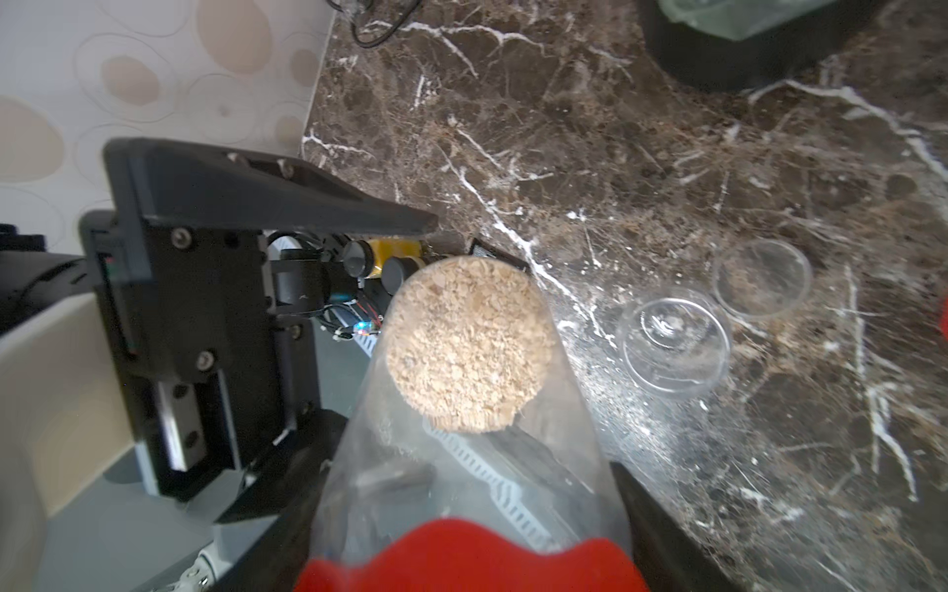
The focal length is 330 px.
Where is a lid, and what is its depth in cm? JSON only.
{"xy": [400, 268], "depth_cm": 36.4}
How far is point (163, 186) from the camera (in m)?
0.093
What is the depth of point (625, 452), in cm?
36.0
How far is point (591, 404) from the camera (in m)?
0.374
